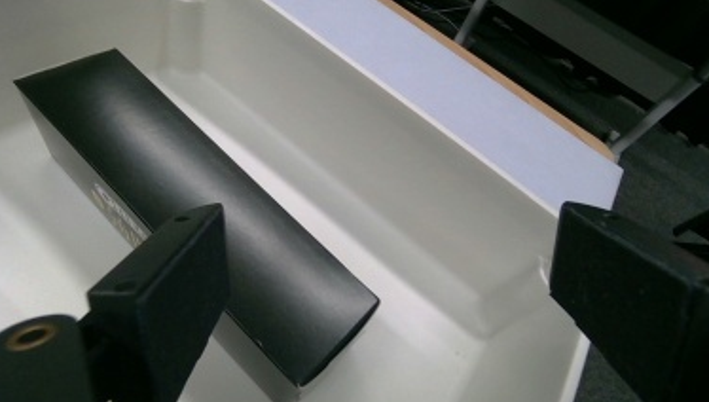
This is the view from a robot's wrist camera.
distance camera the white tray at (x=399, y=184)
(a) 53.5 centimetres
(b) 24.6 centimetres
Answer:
b
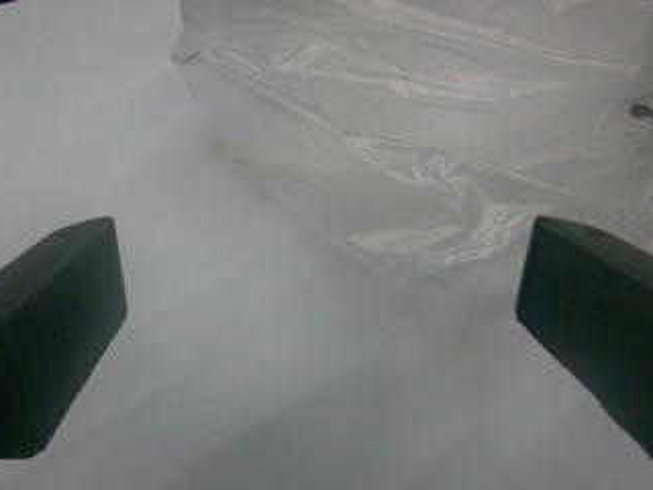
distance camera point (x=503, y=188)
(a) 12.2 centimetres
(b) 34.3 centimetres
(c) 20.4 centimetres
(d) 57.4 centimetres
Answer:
a
